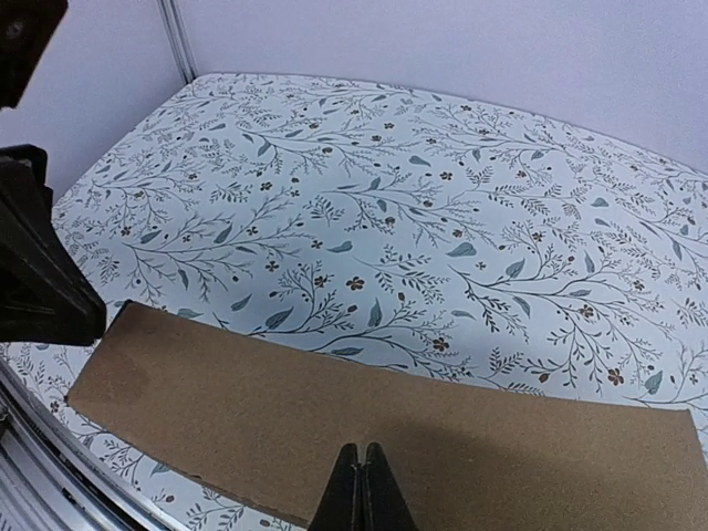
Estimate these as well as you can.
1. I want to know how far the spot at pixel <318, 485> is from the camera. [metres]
Roughly 0.100 metres
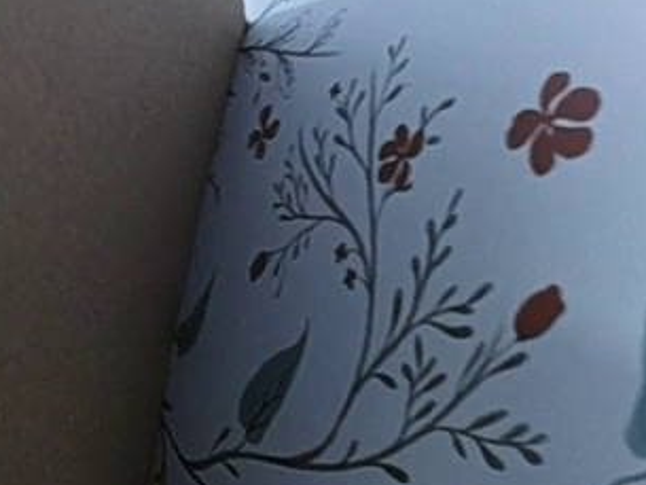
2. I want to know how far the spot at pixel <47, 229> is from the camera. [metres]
Roughly 0.129 metres
